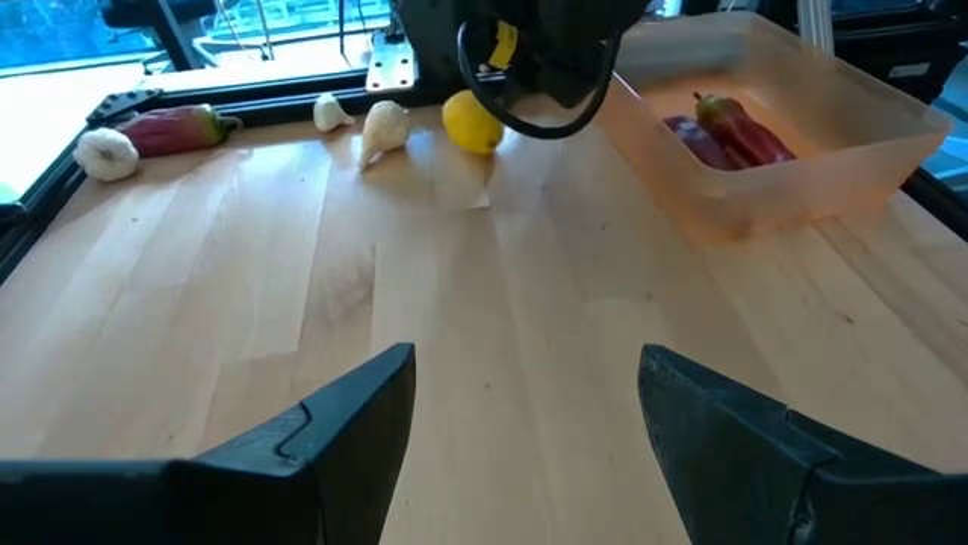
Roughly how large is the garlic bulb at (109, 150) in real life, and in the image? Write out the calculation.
Physical size ≈ 4.6 cm
Edge pixels: (96, 177), (118, 133)
Size in pixels = √((118 - 96)² + (177 - 133)²) = 49 px
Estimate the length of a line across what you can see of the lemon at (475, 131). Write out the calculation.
Physical size ≈ 5.9 cm
Edge pixels: (447, 102), (493, 150)
Size in pixels = √((493 - 447)² + (150 - 102)²) = 66 px
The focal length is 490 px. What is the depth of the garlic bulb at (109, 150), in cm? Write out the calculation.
Distance from the camera = focal length × physical size / size in pixels = 490 × 4.6 / 49 = 46.0 cm
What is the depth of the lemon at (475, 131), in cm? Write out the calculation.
Distance from the camera = focal length × physical size / size in pixels = 490 × 5.9 / 66 = 43.8 cm
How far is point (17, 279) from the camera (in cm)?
37.3
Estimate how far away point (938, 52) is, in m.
0.556
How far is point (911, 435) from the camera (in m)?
0.250
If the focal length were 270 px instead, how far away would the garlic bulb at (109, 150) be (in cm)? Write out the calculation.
Distance from the camera = focal length × physical size / size in pixels = 270 × 4.6 / 49 = 25.3 cm
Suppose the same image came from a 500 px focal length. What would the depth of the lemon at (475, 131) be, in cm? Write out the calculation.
Distance from the camera = focal length × physical size / size in pixels = 500 × 5.9 / 66 = 44.7 cm
